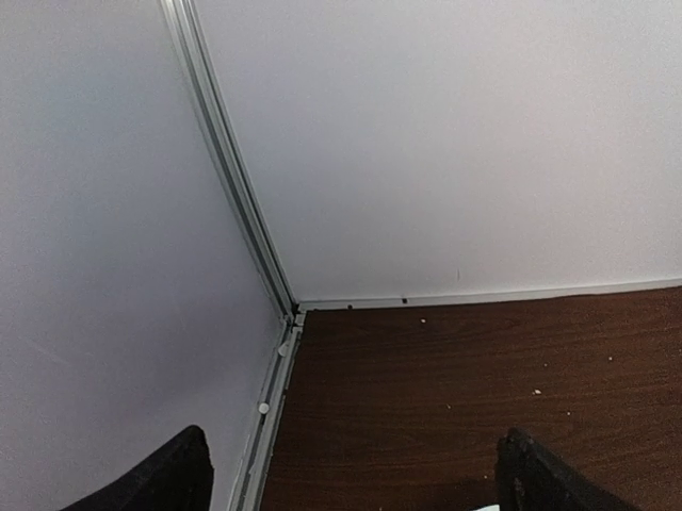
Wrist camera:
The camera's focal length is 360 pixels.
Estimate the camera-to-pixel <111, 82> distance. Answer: roughly 10.1 inches
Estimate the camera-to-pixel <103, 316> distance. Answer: roughly 10.2 inches
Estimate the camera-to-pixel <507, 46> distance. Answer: roughly 13.5 inches
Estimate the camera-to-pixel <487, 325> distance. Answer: roughly 21.0 inches
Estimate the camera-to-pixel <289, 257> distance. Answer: roughly 23.8 inches
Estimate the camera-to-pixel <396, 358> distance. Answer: roughly 20.5 inches
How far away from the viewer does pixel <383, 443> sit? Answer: roughly 16.5 inches
